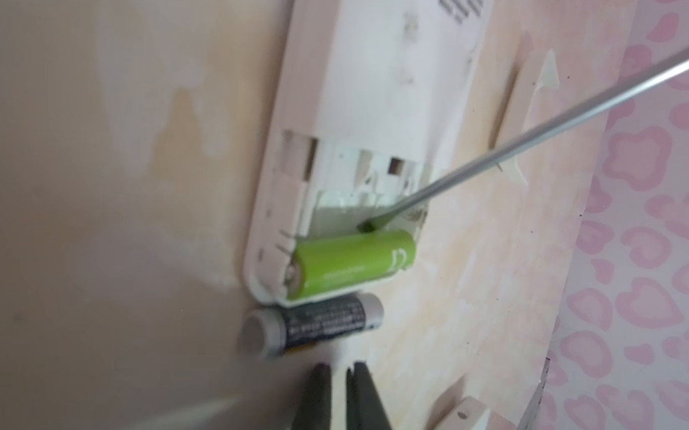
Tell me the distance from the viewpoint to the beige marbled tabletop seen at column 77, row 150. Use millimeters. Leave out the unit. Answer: 45
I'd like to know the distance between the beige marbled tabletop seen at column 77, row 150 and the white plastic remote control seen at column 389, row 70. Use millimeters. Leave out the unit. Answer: 53
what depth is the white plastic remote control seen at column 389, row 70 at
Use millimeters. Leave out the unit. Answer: 65
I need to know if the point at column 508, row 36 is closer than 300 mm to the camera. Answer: Yes
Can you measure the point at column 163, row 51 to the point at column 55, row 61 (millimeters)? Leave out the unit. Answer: 13
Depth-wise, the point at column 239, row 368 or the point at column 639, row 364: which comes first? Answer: point at column 239, row 368
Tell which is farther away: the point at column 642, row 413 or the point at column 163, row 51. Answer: point at column 642, row 413
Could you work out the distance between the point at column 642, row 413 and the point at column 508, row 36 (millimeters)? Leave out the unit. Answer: 679
